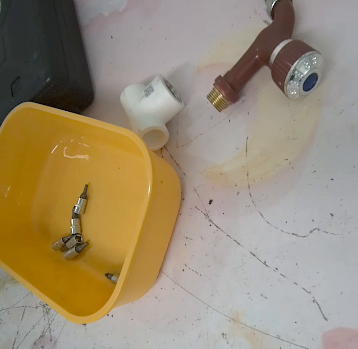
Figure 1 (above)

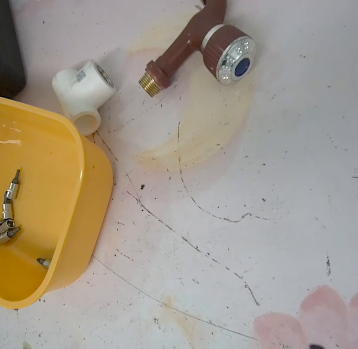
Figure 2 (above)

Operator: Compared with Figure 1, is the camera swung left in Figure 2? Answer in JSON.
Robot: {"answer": "no"}
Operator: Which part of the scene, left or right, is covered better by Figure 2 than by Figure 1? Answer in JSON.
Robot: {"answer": "right"}
